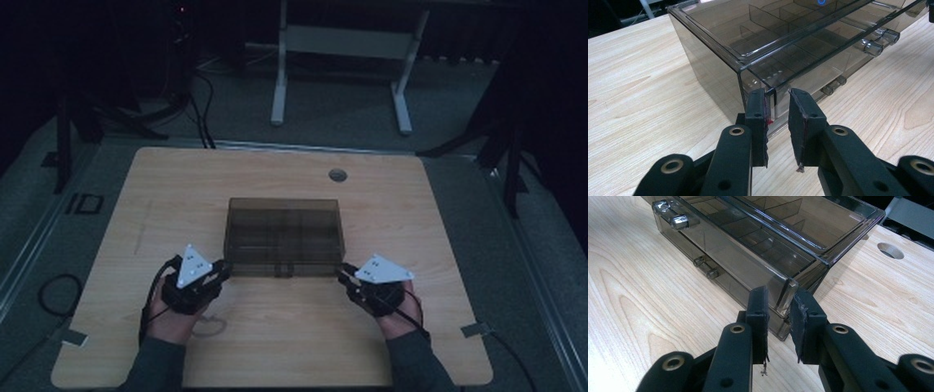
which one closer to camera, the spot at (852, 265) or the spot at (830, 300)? The spot at (830, 300)
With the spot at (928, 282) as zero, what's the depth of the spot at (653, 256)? -62 mm
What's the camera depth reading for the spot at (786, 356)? 171 mm
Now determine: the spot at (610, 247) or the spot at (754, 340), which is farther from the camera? The spot at (610, 247)
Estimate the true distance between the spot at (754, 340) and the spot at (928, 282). 350 mm
